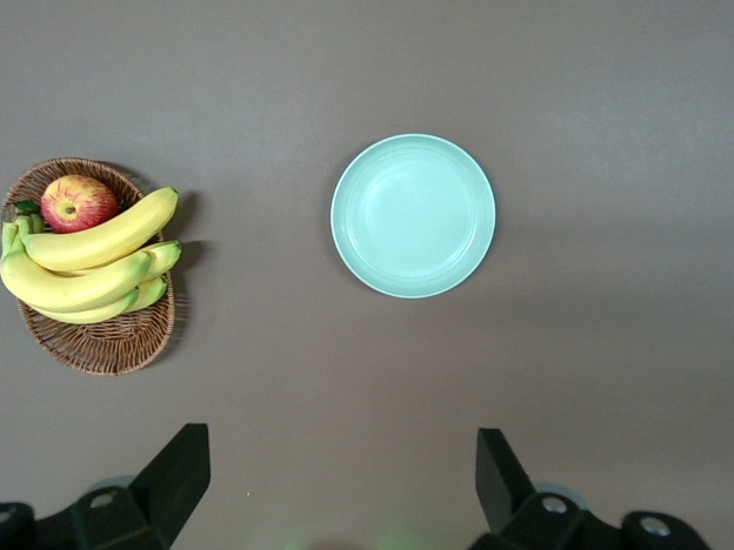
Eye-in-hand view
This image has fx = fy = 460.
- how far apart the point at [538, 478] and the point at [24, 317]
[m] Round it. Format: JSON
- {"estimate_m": 0.73}
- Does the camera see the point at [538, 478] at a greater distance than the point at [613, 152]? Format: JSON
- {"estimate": true}
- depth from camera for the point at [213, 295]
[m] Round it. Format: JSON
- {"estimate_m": 0.61}
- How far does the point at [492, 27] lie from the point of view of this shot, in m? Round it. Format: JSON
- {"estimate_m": 0.53}
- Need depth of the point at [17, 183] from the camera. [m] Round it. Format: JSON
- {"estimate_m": 0.55}
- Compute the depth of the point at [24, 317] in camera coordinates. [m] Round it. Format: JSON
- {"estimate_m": 0.59}
